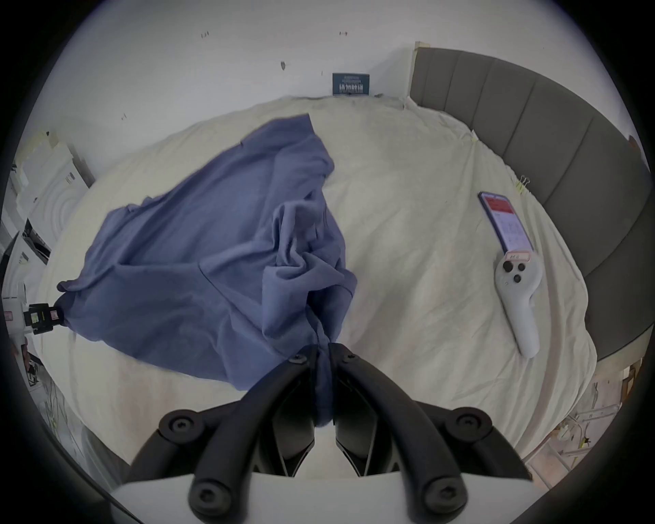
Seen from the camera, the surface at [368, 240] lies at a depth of 21.5 centimetres.
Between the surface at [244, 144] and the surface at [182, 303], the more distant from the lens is the surface at [244, 144].
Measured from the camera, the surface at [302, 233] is 18.0 centimetres away.
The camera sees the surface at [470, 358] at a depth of 14.4 centimetres.
